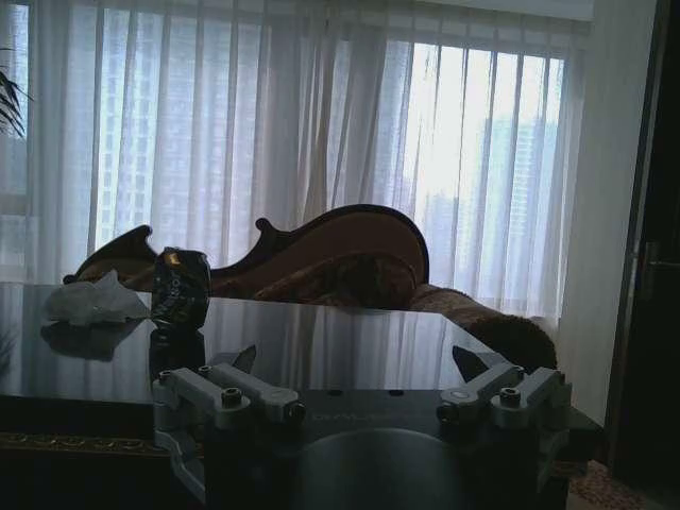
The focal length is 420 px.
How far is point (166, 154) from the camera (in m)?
2.469
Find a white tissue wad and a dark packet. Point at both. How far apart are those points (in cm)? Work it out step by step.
White tissue wad: pixel (81, 303), depth ≈ 48.7 cm
Dark packet: pixel (181, 296), depth ≈ 48.7 cm
Difference in the image plane ≈ 12.0 cm
Depth difference = 48.7 - 48.7 = 0.0 cm
Total distance = √(difference in the image plane² + depth difference²) = √(12.0² + 0.0²) = 12.0 cm
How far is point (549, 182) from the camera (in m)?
2.650
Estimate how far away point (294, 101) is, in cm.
248.6
